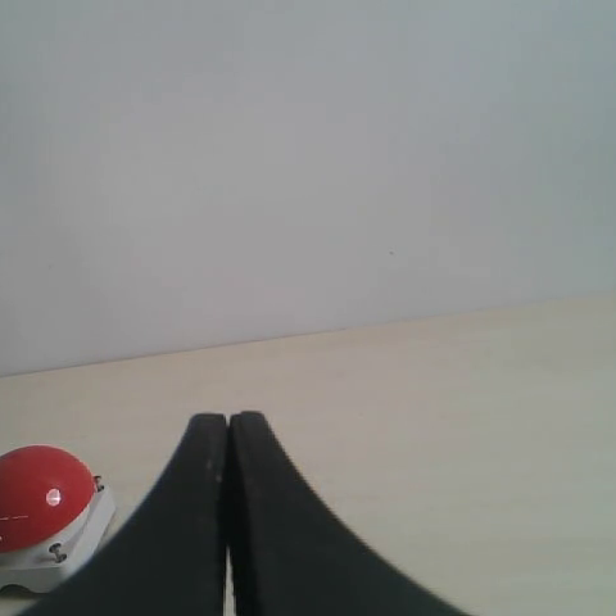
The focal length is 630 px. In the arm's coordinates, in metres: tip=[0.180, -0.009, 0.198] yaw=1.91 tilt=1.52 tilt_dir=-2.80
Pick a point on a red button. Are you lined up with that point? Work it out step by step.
Red button: at (31, 493)
Spot straight below the gripper: below the image
Offset right in the image ≈ -0.155 m
Offset up in the image ≈ 0.226 m
Image right, in the arm's axes = (cos(yaw), sin(yaw)) = (cos(1.91), sin(1.91)) = (-0.333, 0.943)
Image up, in the arm's axes = (-sin(yaw), cos(yaw)) = (-0.943, -0.333)
Move = offset right * image right + offset up * image up = -0.155 * (-0.333, 0.943) + 0.226 * (-0.943, -0.333) = (-0.162, -0.221) m
Target = tip + move = (0.180, -0.009) + (-0.162, -0.221) = (0.018, -0.230) m
Distance to move = sqrt((-0.162)^2 + (-0.221)^2) = 0.274 m
Lined up (within 0.02 m)? 0.274 >= 0.02, so no
